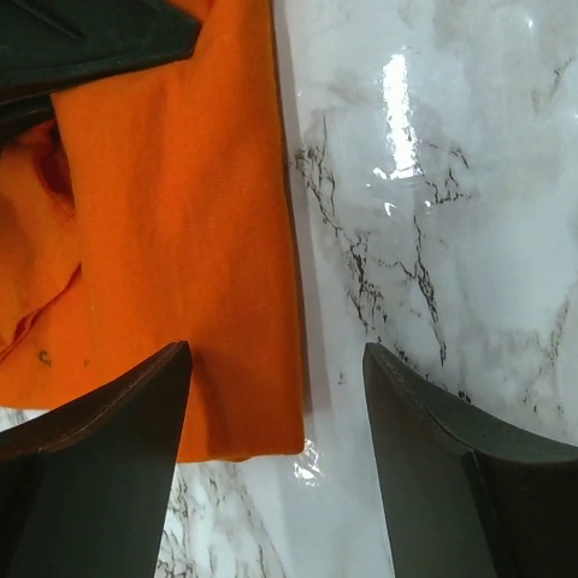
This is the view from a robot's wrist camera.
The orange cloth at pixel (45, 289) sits 124 millimetres from the gripper's fingertips.
